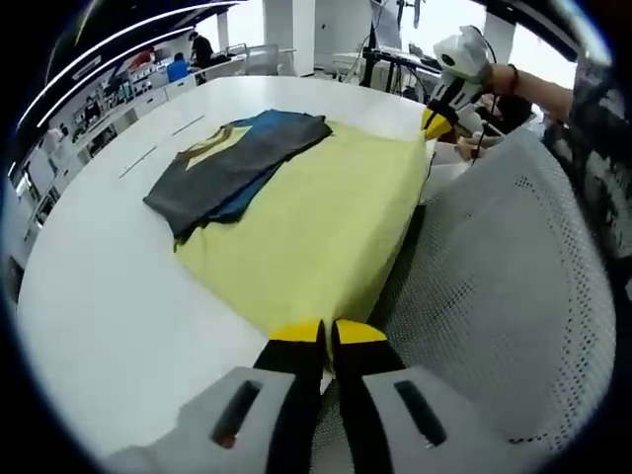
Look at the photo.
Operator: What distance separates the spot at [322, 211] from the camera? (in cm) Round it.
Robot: 24 centimeters
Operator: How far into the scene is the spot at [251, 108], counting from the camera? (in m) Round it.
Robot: 0.45 meters
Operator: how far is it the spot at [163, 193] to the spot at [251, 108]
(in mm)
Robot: 339 millimeters
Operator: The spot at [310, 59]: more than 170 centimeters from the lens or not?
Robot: yes
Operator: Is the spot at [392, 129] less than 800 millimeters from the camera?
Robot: yes
